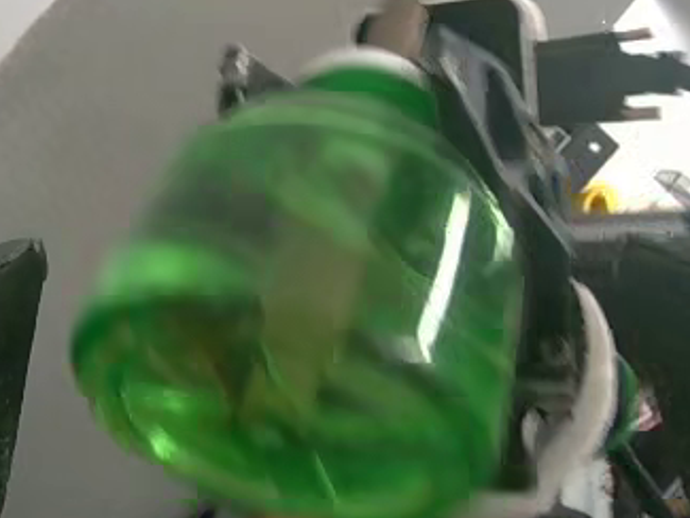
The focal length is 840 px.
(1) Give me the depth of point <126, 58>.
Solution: The depth at point <126, 58> is 64.1 centimetres.
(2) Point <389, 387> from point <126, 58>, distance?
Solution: From point <389, 387> to point <126, 58> it is 60.1 centimetres.
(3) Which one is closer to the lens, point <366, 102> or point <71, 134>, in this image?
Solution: Comparing point <366, 102> and point <71, 134>, the smaller distance from the camera belongs to point <366, 102>.
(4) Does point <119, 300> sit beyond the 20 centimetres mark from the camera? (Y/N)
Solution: N
